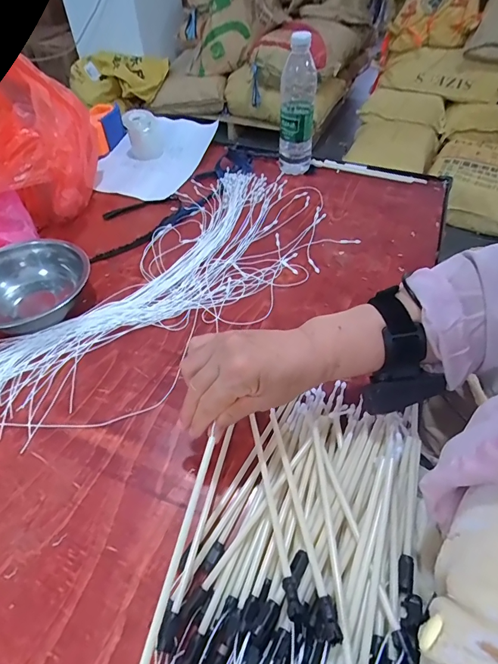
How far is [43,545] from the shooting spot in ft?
1.11

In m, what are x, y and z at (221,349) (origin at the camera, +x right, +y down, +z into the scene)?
(-0.022, 0.014, 0.320)

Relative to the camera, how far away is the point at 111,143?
2.720 feet

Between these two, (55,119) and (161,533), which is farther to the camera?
(55,119)

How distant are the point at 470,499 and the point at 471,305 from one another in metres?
0.16

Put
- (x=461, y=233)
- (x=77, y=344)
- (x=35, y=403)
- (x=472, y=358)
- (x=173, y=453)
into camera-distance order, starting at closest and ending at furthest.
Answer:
(x=472, y=358)
(x=173, y=453)
(x=35, y=403)
(x=77, y=344)
(x=461, y=233)

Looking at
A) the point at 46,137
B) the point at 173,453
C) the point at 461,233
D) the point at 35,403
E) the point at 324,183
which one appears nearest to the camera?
the point at 173,453

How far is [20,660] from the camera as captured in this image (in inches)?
11.39

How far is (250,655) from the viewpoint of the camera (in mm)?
265

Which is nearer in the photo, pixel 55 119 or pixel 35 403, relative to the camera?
pixel 35 403

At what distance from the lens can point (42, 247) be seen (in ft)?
1.76

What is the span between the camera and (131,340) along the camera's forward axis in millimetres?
490

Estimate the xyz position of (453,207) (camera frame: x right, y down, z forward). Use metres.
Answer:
(0.876, -0.533, 1.679)

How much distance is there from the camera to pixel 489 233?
5.649ft

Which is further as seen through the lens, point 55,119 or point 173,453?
point 55,119

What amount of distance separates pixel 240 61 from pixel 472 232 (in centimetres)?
166.2

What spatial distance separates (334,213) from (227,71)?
2.19 m

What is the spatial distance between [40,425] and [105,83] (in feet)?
8.75

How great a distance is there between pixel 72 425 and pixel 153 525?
0.14 meters

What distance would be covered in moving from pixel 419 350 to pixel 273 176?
533 mm

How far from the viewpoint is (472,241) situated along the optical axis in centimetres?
170.7

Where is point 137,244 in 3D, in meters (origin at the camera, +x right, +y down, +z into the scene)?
(-0.175, -0.138, 0.615)

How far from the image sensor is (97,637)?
0.972 ft
